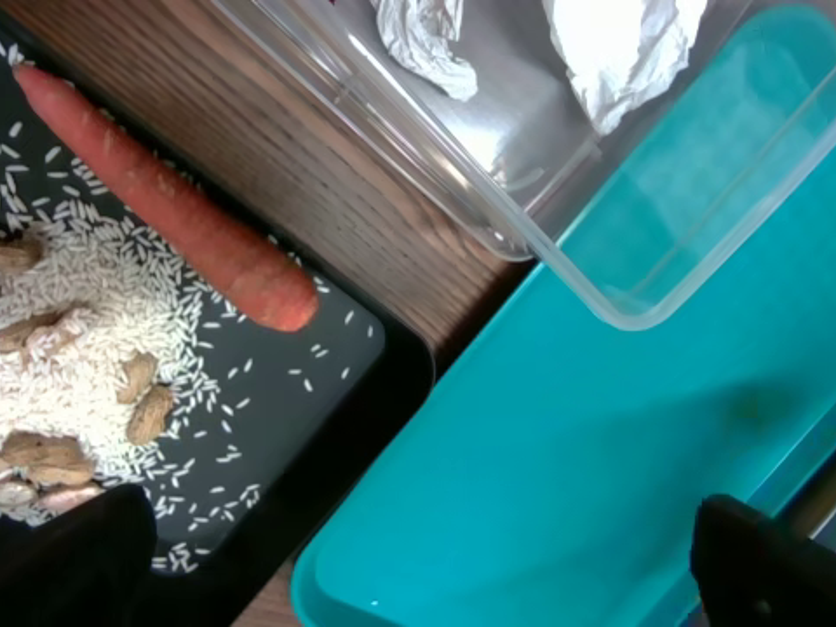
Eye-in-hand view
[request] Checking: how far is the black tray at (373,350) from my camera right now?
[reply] about 27.1 centimeters
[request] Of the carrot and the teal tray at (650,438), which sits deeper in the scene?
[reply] the teal tray
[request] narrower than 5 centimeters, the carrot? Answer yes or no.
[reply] yes
